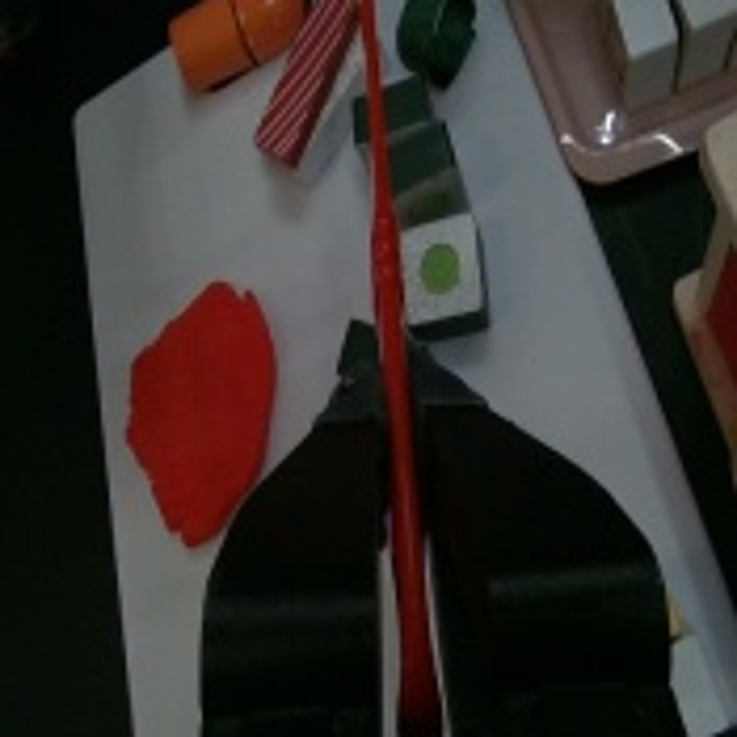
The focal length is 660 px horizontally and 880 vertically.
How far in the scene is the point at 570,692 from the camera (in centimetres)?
7.3

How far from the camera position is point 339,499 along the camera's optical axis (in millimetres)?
90

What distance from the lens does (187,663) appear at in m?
0.317

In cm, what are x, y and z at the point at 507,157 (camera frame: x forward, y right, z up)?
(31.8, 6.8, 7.7)

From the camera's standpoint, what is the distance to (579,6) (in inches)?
12.59

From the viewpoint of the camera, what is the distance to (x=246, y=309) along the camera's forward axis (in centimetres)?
33.2

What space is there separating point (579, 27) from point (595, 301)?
0.349 ft

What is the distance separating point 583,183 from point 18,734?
34.4cm

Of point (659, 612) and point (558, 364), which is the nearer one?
point (659, 612)

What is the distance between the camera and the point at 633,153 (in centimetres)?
29.3

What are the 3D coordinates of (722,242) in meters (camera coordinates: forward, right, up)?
(0.225, 0.122, 0.033)

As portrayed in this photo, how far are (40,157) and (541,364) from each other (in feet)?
1.077

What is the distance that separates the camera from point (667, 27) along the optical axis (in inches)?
10.63

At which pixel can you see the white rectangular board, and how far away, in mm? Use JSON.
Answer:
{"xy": [587, 385], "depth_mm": 287}

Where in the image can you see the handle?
(427, 680)

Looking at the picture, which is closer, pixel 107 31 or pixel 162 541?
pixel 162 541

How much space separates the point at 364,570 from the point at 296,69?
0.284 metres

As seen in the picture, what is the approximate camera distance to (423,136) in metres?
0.292

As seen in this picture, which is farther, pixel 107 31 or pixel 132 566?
pixel 107 31
